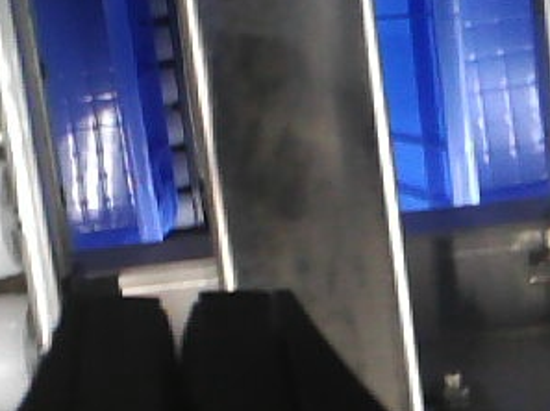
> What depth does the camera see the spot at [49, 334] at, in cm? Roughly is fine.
Estimated at 23 cm.
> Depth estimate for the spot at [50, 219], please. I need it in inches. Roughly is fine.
The camera is 9 in from the spot at [50, 219].
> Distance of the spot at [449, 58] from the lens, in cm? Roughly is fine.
Approximately 51 cm.
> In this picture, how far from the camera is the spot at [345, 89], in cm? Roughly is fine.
Maybe 20 cm.
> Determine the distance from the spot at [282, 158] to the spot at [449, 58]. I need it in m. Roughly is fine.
Around 0.33 m.
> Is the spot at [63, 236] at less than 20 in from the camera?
yes
